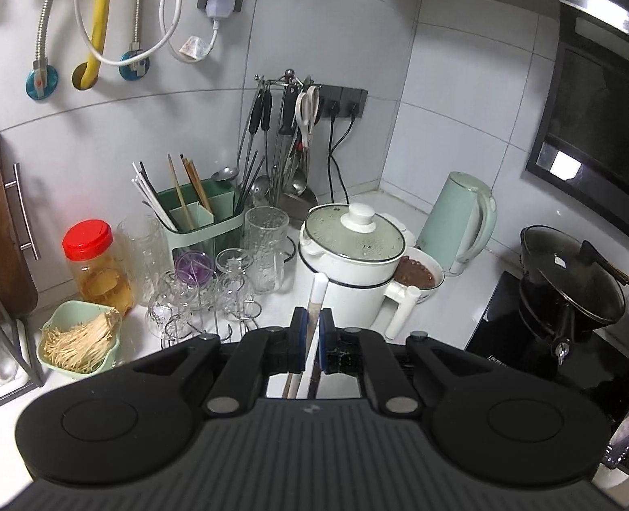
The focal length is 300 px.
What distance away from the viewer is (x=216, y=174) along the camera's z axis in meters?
0.558

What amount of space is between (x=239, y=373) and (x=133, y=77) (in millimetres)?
484

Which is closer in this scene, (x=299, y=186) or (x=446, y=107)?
(x=299, y=186)

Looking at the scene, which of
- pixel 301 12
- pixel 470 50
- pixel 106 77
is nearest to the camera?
pixel 106 77

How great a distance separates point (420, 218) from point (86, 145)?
3.126 feet

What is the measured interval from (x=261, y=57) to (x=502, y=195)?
2.531ft

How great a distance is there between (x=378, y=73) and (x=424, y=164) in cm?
34.4

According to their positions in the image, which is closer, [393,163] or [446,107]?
[446,107]

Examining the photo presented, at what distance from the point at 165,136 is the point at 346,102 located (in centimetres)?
48.4

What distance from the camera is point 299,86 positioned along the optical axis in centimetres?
47.9

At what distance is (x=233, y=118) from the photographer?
53.7cm

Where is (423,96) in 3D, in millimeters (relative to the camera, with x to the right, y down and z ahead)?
(355, -516, 850)

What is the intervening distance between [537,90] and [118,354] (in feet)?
3.774

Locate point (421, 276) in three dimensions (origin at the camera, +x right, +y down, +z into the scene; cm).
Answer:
(22.9, 4.6, 62.5)

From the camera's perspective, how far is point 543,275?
45.3 centimetres

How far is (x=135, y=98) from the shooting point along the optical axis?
0.376 meters

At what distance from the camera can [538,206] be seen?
0.719 m

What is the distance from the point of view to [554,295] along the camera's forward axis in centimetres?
43.5

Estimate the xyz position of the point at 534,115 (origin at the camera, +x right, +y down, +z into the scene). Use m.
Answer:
(0.627, -0.391, 0.628)

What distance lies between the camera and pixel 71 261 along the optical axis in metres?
0.356

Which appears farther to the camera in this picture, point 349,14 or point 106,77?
point 349,14

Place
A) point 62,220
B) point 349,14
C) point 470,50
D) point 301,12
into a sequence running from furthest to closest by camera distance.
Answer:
point 470,50
point 349,14
point 301,12
point 62,220

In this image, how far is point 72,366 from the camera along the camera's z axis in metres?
0.315
